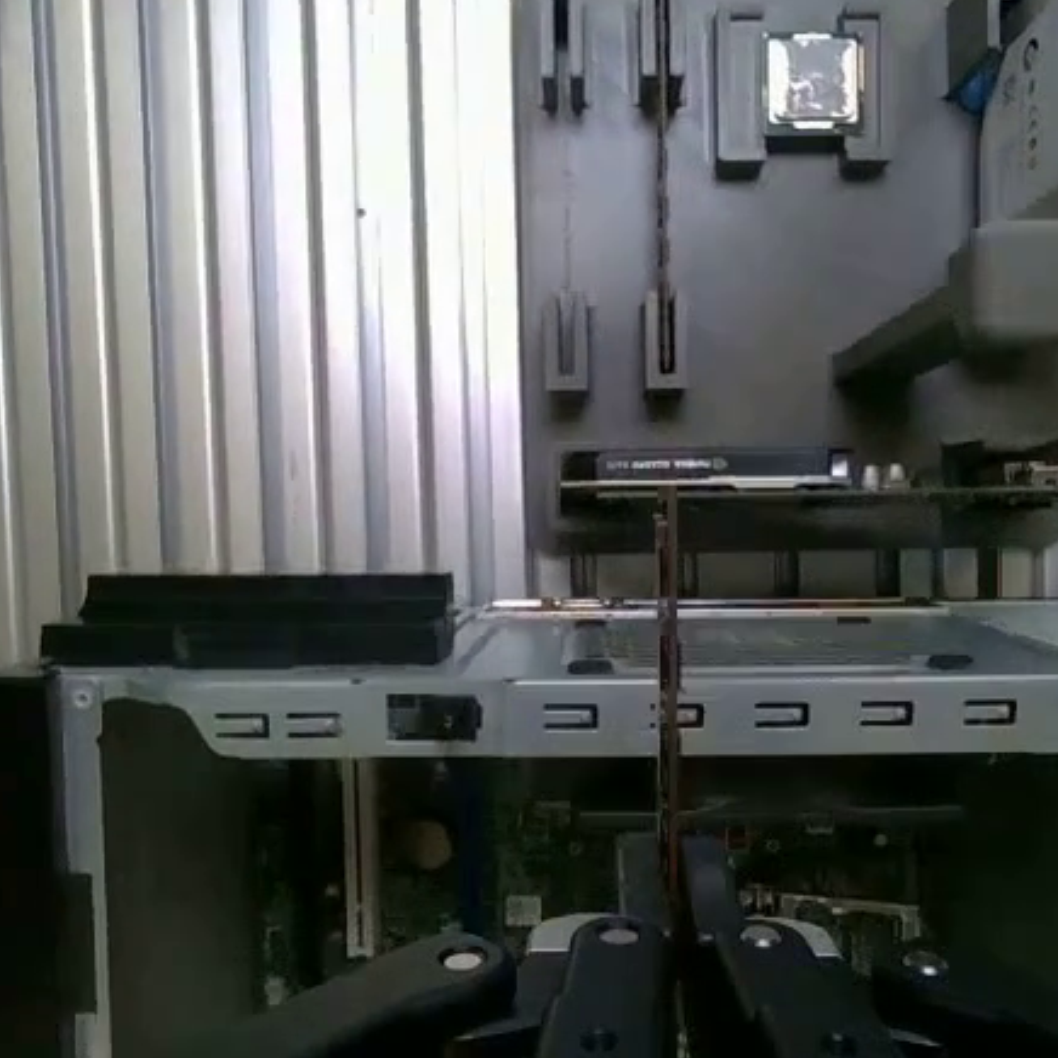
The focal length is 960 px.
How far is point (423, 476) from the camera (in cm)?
36.4
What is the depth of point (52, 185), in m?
0.36
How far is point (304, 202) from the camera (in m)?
0.36
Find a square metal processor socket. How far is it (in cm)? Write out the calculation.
Location: (811, 66)
Opposite edges: (814, 32), (814, 132)
Apparent size = 132 − 32 = 100 px
Actual size ≈ 3.5 cm
Depth = focal length × actual size ÷ apparent size = 960 × 3.5 ÷ 100 = 33.6 cm
